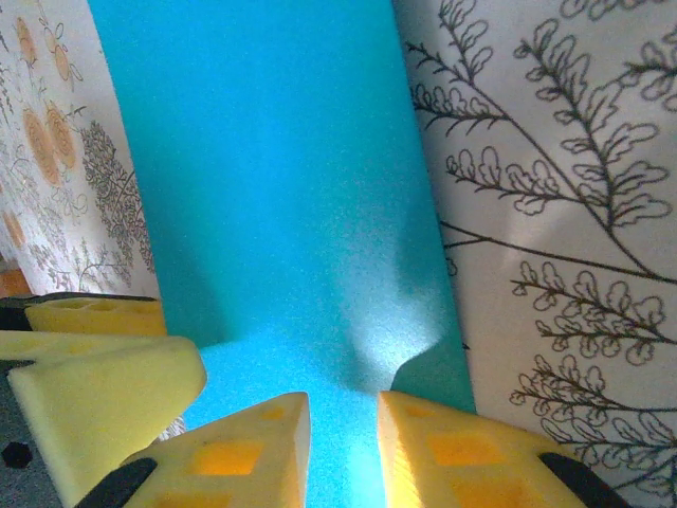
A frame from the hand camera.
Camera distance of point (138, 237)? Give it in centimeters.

Roughly 16.2 cm.

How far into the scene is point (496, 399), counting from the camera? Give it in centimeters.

About 7.2 cm.

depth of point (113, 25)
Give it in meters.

It's about 0.111 m away.

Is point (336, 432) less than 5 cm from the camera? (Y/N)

N

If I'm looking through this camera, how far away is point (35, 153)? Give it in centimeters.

Depth: 22.7 cm.

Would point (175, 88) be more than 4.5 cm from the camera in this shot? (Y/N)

Y

